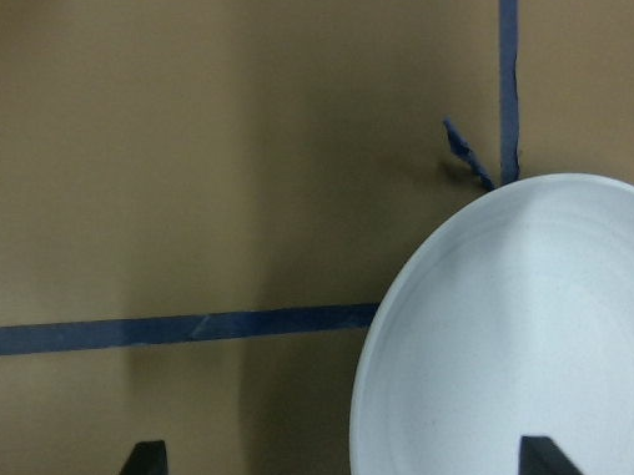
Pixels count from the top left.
camera depth of the surface at (x=287, y=283) (centimetres) = 22
viewer distance to the surface at (x=210, y=111) (centimetres) = 21
d(the surface at (x=287, y=283), the surface at (x=78, y=383)) (centimetres) = 8
camera-to-surface at (x=78, y=383) distance (centimetres) = 20
